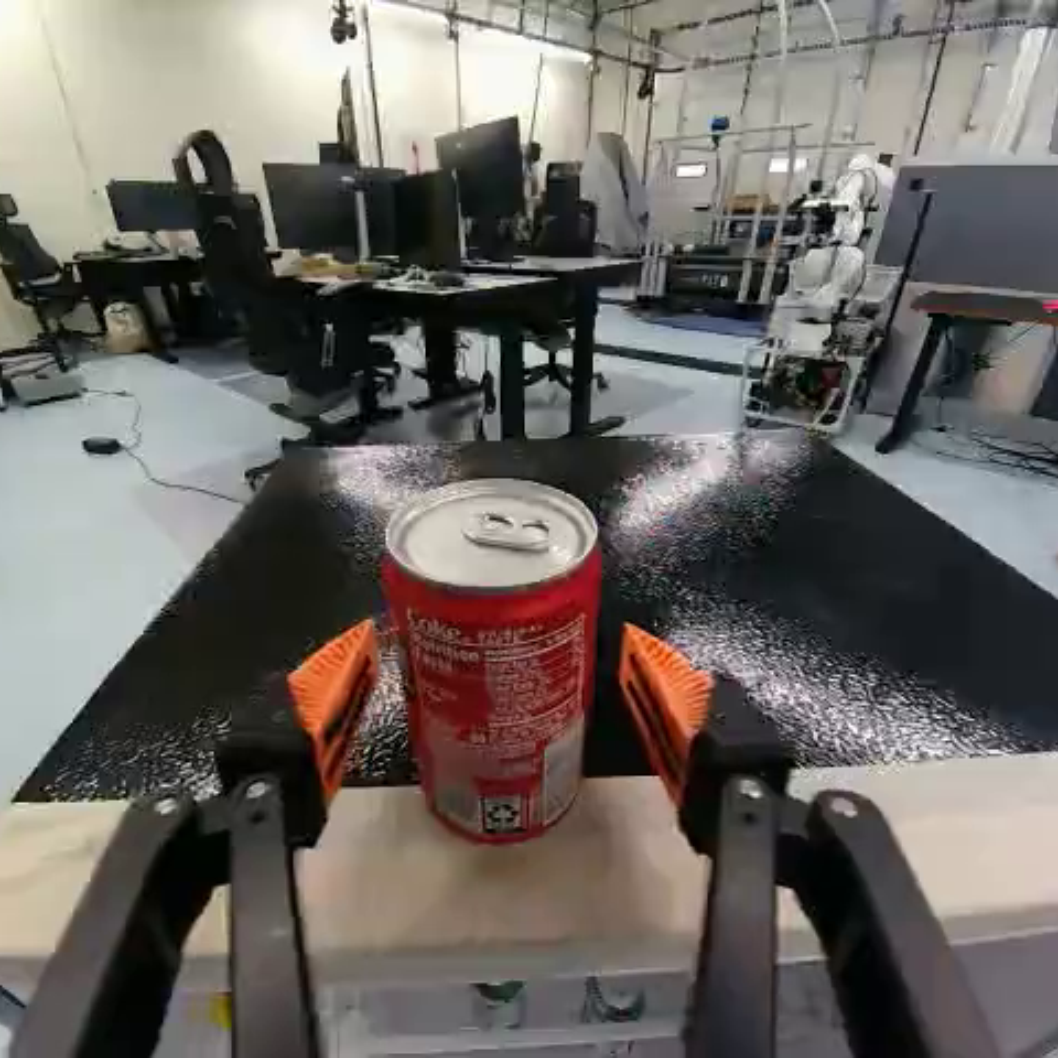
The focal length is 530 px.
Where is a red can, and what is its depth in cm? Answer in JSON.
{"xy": [490, 571], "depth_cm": 12.1}
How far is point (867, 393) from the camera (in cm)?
277.6
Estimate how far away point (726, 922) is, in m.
0.093
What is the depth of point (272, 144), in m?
4.975
